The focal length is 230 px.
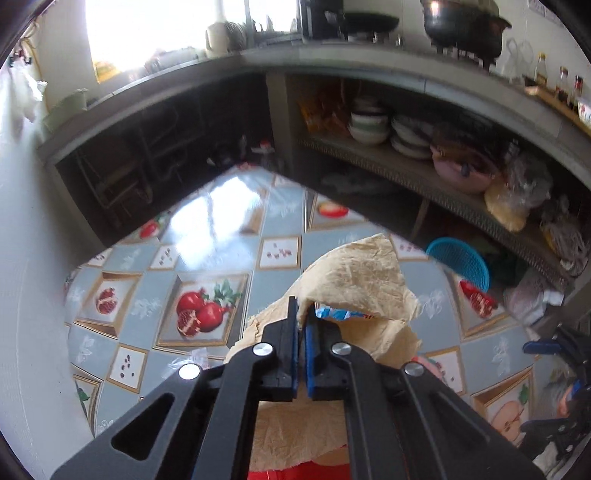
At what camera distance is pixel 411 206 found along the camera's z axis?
1.103m

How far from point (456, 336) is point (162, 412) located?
0.316 meters

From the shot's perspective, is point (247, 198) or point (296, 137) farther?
point (296, 137)

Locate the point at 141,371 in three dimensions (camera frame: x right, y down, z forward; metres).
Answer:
(-0.208, 0.174, 0.224)

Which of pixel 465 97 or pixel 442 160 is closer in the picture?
pixel 465 97

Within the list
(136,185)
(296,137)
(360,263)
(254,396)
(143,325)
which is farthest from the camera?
(136,185)

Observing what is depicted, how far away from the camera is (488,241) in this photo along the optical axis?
2.347 ft

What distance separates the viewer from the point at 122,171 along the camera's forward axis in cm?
101.6

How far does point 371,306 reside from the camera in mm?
113

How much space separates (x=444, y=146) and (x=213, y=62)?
0.951m

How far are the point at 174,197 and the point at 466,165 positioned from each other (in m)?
1.431

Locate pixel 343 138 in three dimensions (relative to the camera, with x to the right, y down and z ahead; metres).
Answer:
(0.198, -0.424, 0.893)

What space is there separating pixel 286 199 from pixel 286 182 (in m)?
0.064

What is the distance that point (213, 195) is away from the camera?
0.485 m

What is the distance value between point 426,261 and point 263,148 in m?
0.868

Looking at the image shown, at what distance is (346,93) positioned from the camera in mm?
990

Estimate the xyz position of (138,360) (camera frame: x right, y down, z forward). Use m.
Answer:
(-0.217, 0.164, 0.234)

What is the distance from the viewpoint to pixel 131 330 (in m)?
0.267

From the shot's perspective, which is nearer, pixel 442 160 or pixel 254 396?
pixel 254 396

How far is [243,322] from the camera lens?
0.910 feet

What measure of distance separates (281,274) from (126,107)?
87.4 centimetres

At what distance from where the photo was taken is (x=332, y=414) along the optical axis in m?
0.086

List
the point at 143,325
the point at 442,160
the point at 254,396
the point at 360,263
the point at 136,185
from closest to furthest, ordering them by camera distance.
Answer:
1. the point at 254,396
2. the point at 360,263
3. the point at 143,325
4. the point at 442,160
5. the point at 136,185
